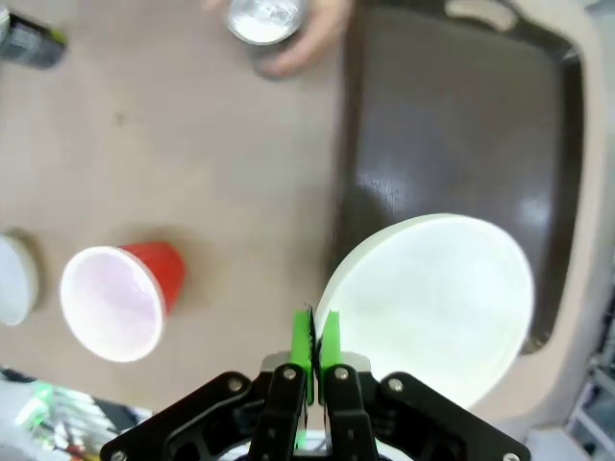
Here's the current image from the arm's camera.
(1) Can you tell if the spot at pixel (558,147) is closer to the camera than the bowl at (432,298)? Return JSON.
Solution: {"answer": false}
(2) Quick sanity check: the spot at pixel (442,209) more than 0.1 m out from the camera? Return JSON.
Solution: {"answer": true}
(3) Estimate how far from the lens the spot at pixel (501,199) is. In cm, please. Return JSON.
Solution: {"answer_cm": 33.5}
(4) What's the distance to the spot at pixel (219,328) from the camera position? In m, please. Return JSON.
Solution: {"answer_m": 0.365}
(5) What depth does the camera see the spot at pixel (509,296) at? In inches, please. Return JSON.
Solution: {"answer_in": 5.9}
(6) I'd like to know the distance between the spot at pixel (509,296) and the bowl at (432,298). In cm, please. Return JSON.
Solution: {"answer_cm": 3.9}
